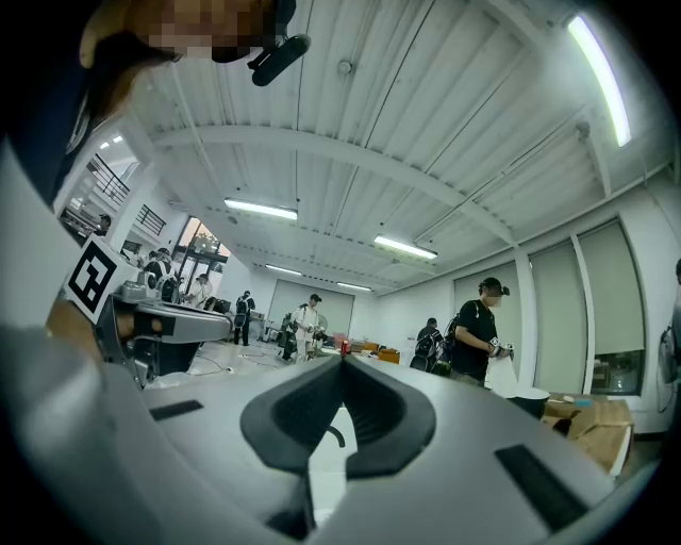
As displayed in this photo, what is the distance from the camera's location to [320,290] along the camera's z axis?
19.175 ft

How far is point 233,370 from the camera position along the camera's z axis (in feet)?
7.684

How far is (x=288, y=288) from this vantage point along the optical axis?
5.585 m

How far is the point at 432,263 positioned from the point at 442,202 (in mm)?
2149

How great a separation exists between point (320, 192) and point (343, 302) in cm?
443.4

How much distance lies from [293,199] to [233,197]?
1.213 meters

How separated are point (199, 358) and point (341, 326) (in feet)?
15.036

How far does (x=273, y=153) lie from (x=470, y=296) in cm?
434.4

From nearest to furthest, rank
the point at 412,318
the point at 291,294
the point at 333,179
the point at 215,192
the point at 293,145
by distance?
the point at 293,145, the point at 333,179, the point at 215,192, the point at 412,318, the point at 291,294

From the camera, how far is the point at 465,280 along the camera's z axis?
10.429 ft

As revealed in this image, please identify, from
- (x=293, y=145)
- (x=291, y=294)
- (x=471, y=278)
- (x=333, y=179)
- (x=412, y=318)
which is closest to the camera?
(x=293, y=145)

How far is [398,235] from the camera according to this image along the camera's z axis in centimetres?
293.8

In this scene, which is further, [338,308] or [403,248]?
[338,308]

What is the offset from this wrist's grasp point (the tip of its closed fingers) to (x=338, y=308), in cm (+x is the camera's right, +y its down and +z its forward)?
(-8.9, 115.0, 586.5)

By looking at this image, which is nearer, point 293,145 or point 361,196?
point 293,145

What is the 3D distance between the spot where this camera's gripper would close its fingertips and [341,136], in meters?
1.975

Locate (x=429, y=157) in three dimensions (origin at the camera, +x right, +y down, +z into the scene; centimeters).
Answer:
(95.5, -129.8, 138.6)

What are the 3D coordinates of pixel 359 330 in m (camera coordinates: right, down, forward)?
(0.684, 2.107, 6.038)

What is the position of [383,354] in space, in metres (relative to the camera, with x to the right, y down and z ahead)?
(1.307, 2.446, 4.623)

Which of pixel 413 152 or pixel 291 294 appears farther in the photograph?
pixel 291 294

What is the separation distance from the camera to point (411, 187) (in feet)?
6.019

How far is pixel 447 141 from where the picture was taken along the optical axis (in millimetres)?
1151

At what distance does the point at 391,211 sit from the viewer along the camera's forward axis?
7.717 ft

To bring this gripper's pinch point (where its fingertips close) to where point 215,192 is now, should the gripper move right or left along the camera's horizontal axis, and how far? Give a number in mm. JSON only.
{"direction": "left", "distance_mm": 2316}

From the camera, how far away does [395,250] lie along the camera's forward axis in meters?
3.515

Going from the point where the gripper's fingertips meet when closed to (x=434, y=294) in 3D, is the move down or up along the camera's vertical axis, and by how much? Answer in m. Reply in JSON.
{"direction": "down", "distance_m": 0.436}

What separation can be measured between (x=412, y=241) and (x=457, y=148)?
1.956 m
